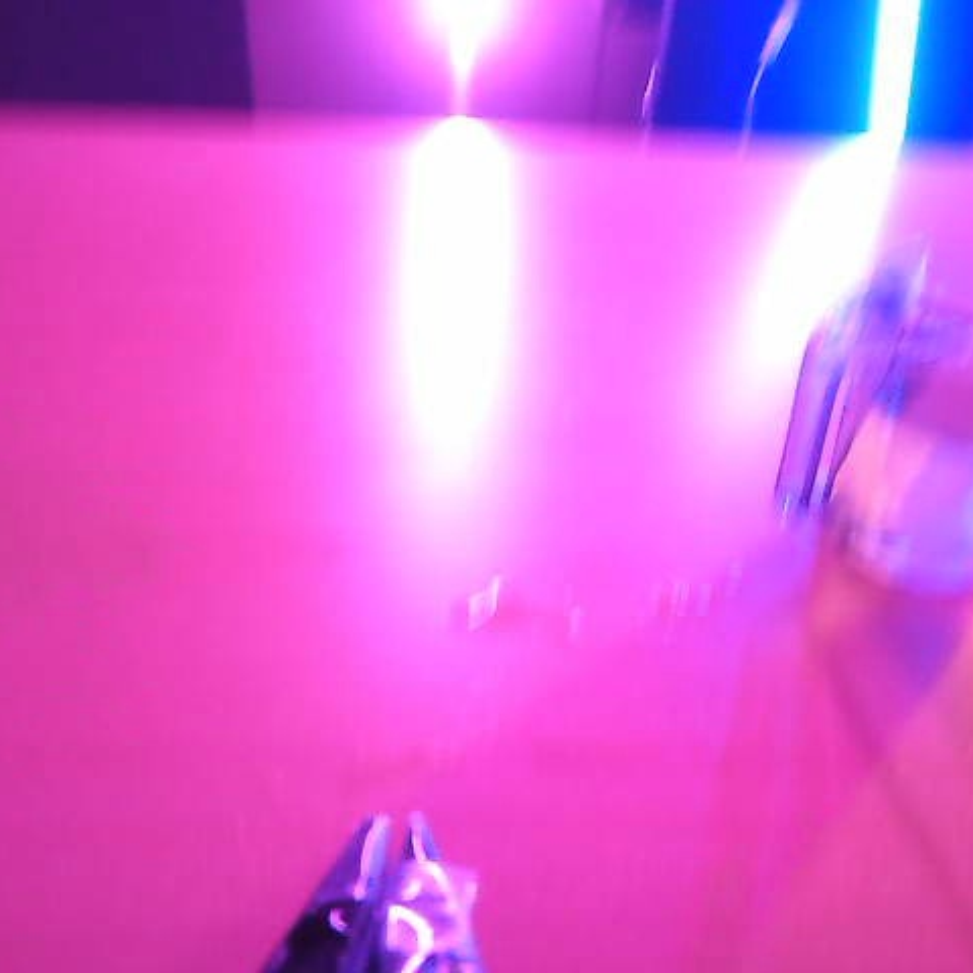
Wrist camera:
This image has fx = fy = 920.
> Is the mug located at (947, 453) less than 10 cm from the gripper's fingertips? Write 1 for yes and 0 for no.
0
